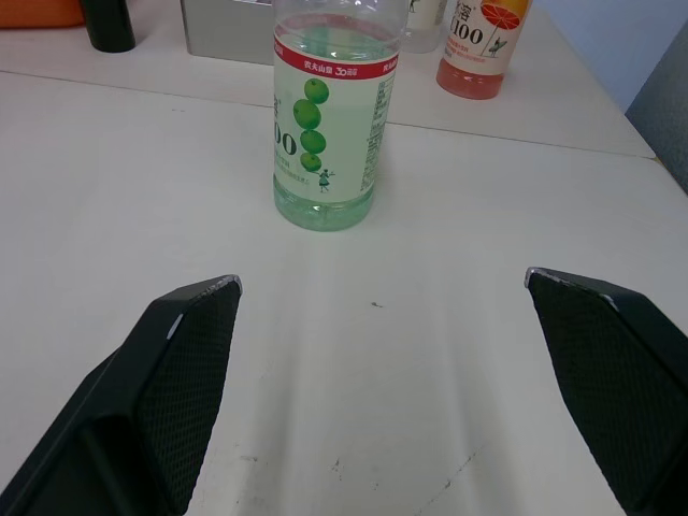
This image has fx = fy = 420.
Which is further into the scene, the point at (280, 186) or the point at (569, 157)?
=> the point at (569, 157)
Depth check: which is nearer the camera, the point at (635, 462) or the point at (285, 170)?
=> the point at (635, 462)
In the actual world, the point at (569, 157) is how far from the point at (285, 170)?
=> approx. 242 millimeters
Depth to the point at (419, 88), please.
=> approx. 387 millimeters
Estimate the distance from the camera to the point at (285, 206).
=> approx. 245 millimeters
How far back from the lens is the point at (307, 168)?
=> approx. 220 millimeters
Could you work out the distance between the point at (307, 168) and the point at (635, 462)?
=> approx. 184 millimeters
